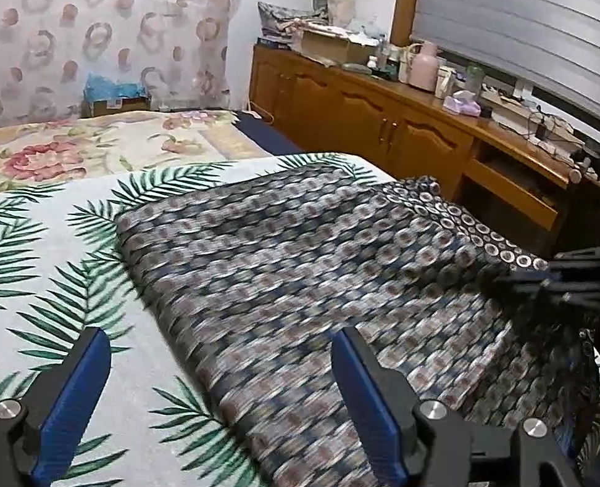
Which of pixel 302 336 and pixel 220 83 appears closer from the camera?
pixel 302 336

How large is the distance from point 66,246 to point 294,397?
0.20m

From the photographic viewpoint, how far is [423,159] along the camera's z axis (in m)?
1.40

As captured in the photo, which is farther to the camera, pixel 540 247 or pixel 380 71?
pixel 380 71

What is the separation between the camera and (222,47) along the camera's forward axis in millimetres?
1998

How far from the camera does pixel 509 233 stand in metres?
1.38

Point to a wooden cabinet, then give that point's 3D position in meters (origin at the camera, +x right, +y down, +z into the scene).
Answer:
(371, 113), at (0.321, -0.541, 1.539)

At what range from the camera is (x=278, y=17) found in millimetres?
1925

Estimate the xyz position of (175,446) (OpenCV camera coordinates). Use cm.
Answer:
(-5.5, 9.8, 15.7)

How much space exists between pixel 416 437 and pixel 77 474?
0.15 m

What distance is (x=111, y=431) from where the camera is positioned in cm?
15.1

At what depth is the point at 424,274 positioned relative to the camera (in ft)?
0.92

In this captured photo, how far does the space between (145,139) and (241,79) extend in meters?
1.28

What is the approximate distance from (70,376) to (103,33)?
212.5 centimetres

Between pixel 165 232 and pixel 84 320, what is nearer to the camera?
pixel 84 320

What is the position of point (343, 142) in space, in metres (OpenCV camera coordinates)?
(0.210, -0.457, 1.709)

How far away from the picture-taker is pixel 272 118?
211.3 cm

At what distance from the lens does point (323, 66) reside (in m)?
1.70

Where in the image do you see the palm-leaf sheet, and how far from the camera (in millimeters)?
(2, 256), 219 millimeters
